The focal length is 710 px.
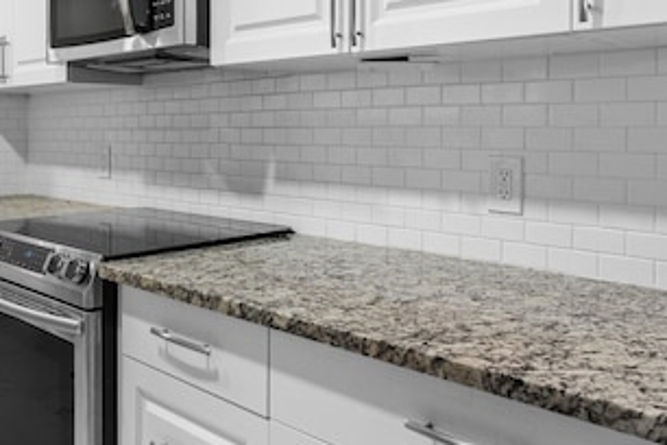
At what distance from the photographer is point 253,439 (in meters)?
1.35

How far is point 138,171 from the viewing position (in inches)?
105

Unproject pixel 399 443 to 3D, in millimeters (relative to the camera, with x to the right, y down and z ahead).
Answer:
(93, 326, 1127)

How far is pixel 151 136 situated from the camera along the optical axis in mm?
2606

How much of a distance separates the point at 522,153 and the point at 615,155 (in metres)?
0.20

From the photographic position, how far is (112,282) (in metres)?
1.60

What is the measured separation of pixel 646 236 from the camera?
1.52 meters

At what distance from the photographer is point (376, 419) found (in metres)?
1.15

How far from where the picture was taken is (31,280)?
176 centimetres

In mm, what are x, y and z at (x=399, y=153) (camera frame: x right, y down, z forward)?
(168, -184, 1895)

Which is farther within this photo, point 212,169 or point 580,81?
point 212,169

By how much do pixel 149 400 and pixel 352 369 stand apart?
596mm

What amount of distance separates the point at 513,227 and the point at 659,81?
1.43 ft

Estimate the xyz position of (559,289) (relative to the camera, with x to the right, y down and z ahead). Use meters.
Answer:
(0.44, 0.12, 1.49)

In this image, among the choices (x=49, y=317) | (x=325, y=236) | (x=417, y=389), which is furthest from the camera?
(x=325, y=236)

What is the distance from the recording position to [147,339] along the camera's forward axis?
1.55 meters

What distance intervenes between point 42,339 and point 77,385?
193 mm

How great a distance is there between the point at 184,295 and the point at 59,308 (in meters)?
0.46

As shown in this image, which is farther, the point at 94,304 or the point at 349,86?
the point at 349,86

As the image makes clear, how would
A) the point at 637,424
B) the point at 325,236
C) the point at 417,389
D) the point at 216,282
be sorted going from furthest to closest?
1. the point at 325,236
2. the point at 216,282
3. the point at 417,389
4. the point at 637,424

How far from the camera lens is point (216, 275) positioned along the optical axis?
149 cm

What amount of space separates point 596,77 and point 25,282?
1.44 metres

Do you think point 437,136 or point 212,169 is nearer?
point 437,136
